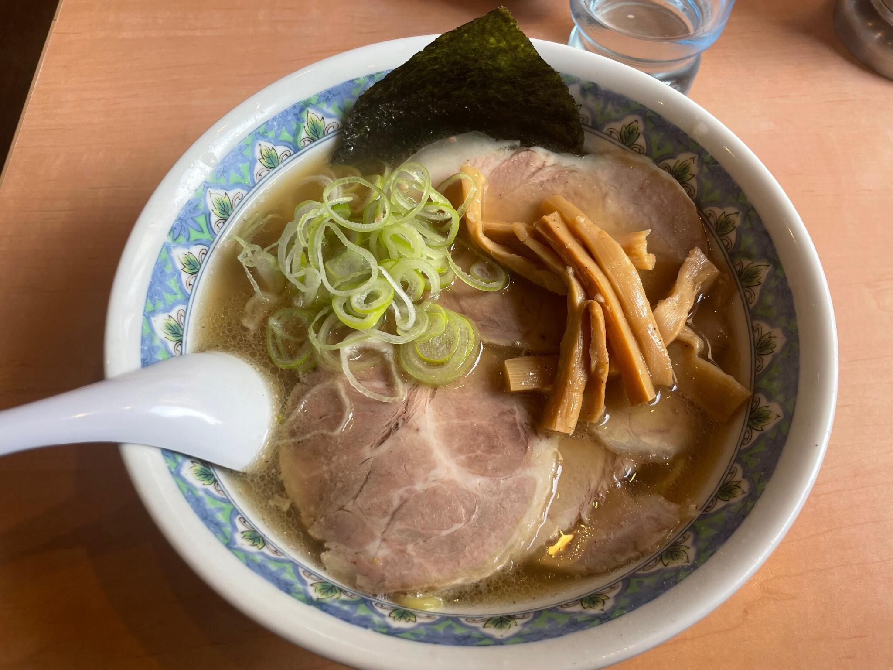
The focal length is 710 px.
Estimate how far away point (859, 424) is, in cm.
20.7
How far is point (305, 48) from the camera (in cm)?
26.3
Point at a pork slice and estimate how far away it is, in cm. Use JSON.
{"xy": [425, 488], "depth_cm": 18.8}
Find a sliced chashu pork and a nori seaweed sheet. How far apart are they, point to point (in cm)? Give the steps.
Sliced chashu pork: at (587, 187), depth: about 21.8 cm
Nori seaweed sheet: at (464, 97), depth: about 21.8 cm
Offset across the image: about 4.7 cm
Depth offset = 21.8 - 21.8 = 0.0 cm
Distance = sqrt(offset across the image^2 + depth offset^2) = sqrt(4.7^2 + 0.0^2) = 4.7 cm
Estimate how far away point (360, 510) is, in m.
0.186
